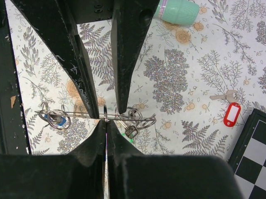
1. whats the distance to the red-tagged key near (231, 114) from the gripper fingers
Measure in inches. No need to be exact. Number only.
12
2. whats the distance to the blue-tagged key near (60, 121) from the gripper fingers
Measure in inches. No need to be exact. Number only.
9
